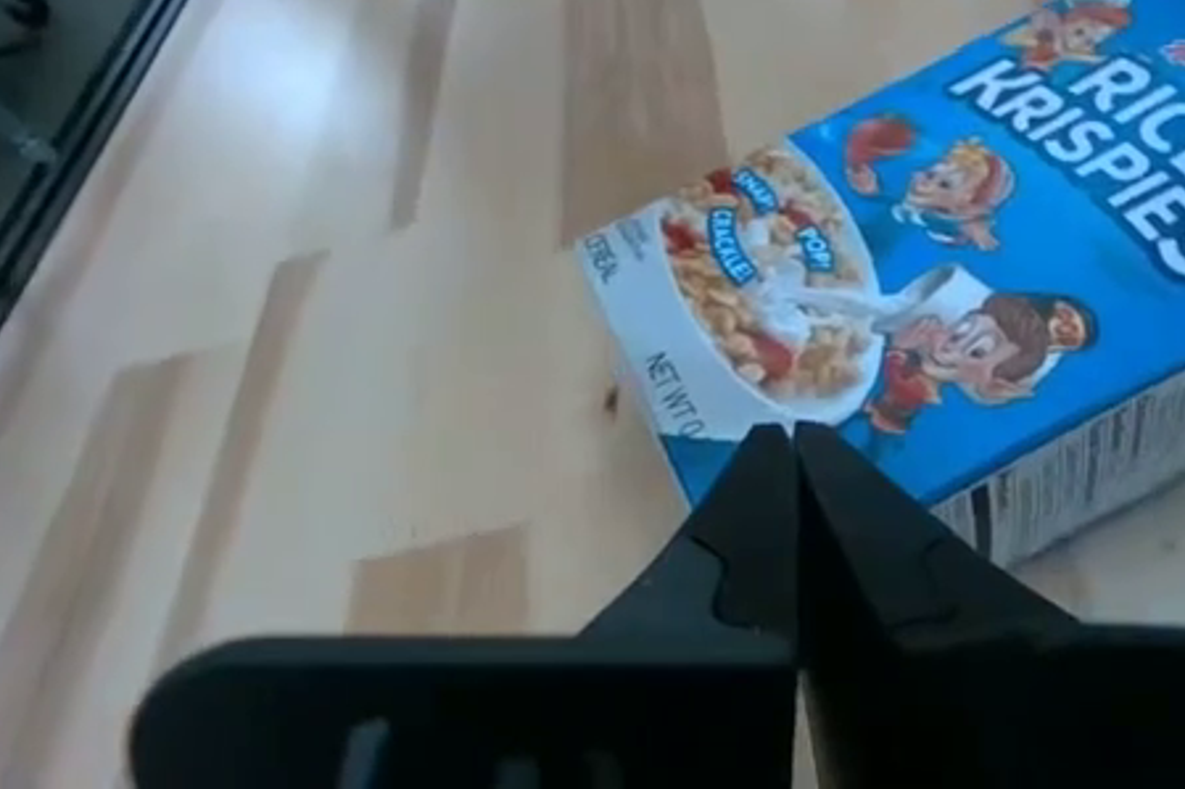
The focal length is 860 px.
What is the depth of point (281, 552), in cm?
16.8
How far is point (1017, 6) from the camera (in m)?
0.21
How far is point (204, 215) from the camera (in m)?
0.24
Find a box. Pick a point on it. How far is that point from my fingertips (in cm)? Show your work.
Where the fingertips would meet: at (778, 464), depth ≈ 10.9 cm
Box: at (1107, 238), depth ≈ 11.3 cm
Forward = object depth - fingertip depth = 11.3 - 10.9 = 0.4 cm
Right of the fingertips ≈ 4.4 cm
Down from the fingertips ≈ -2.9 cm
Straight-line distance = sqrt(forward^2 + right^2 + down^2) = sqrt(0.4^2 + 4.4^2 + (-2.9)^2) = 5.3 cm
